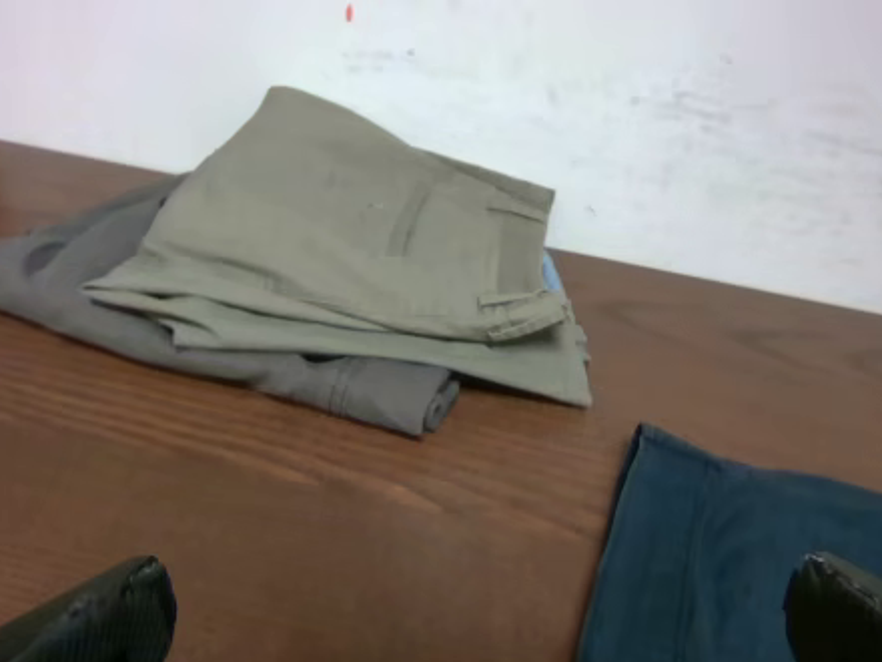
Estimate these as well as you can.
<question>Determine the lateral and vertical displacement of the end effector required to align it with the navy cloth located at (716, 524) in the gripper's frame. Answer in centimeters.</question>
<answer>12 cm right, 15 cm down</answer>
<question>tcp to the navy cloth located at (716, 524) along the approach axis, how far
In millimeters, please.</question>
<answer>Roughly 190 mm</answer>
